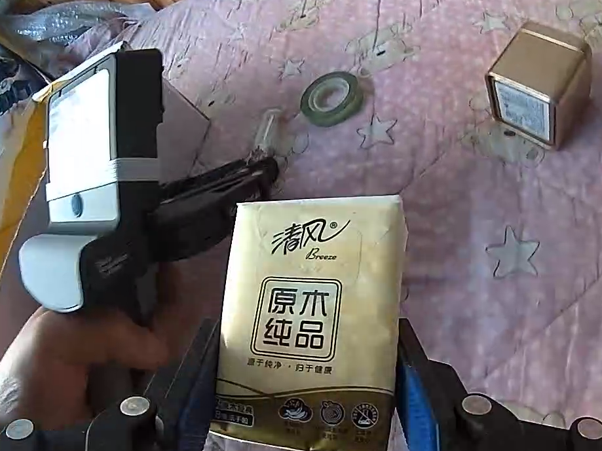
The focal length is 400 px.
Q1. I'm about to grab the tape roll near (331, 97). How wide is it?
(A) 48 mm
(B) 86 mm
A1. (A)

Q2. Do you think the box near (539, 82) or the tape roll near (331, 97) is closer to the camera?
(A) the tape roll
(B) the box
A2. (B)

